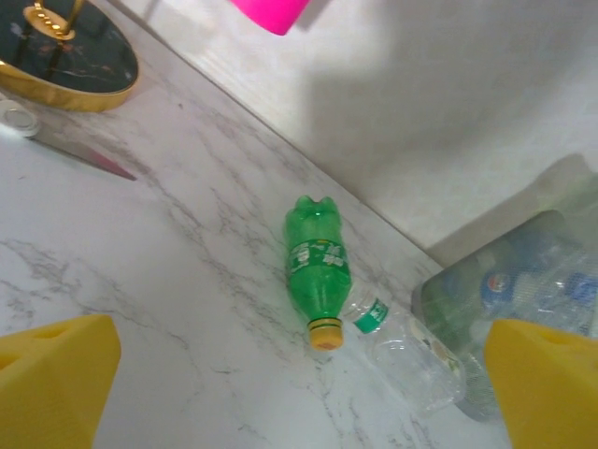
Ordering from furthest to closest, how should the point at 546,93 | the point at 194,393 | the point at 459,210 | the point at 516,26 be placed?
the point at 459,210 → the point at 546,93 → the point at 516,26 → the point at 194,393

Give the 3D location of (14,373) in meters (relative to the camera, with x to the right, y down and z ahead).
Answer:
(-0.051, 0.027, 0.065)

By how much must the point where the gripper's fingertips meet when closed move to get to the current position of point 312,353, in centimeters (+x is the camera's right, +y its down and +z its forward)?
(1.3, 9.3, 25.0)

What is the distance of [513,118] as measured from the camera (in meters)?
0.514

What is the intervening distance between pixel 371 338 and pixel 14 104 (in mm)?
376

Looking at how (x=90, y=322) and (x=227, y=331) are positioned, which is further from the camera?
(x=227, y=331)

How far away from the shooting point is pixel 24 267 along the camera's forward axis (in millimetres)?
215

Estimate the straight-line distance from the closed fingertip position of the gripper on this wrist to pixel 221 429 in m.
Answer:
0.194

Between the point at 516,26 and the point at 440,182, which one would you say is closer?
the point at 516,26

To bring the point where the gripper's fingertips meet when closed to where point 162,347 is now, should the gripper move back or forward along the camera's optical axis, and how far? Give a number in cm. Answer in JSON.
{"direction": "forward", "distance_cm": 15.3}

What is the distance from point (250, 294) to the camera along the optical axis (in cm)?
33.1

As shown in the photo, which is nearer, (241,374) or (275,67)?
(241,374)

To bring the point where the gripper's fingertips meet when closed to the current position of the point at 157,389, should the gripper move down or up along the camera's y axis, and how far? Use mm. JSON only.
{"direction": "down", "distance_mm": 76}

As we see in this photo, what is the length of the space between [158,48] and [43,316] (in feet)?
1.150

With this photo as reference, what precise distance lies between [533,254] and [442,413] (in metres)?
0.223

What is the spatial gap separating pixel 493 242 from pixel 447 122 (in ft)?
0.600

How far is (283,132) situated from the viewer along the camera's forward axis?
0.542 m

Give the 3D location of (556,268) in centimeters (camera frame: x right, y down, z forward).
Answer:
(28.9, 5.1, 40.4)

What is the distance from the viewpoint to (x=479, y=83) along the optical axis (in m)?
0.479

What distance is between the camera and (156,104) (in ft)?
1.242

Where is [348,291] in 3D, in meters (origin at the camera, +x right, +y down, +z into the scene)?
(0.050, 0.066, 0.354)

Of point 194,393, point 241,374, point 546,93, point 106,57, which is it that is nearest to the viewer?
point 194,393

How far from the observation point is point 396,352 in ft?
1.249

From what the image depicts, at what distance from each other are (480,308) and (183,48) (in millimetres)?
499

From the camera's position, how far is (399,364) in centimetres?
39.1

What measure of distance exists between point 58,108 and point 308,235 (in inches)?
9.43

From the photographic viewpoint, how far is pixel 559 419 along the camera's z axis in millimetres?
70
